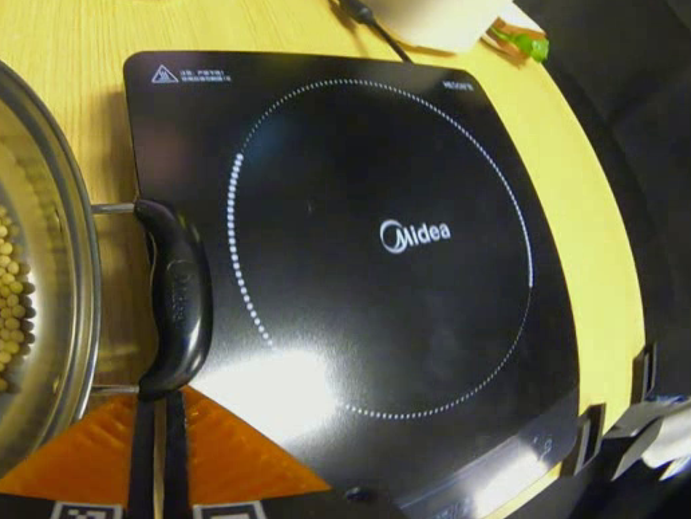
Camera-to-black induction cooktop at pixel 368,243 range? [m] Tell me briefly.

That's 0.201m.

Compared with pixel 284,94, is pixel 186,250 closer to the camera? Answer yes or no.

Yes.

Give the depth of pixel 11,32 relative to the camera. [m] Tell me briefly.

Around 0.190m.

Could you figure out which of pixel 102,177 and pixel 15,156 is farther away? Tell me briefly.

Pixel 102,177 is further.

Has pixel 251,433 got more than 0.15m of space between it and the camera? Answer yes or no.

No.

